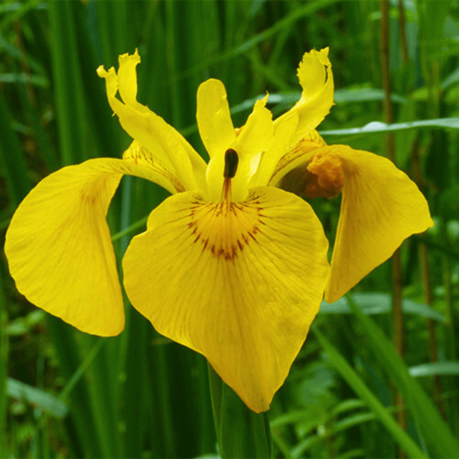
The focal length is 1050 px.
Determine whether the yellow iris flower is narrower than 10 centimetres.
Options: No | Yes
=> Yes
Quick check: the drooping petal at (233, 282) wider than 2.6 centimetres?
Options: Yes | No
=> Yes
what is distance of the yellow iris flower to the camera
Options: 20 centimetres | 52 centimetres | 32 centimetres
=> 20 centimetres
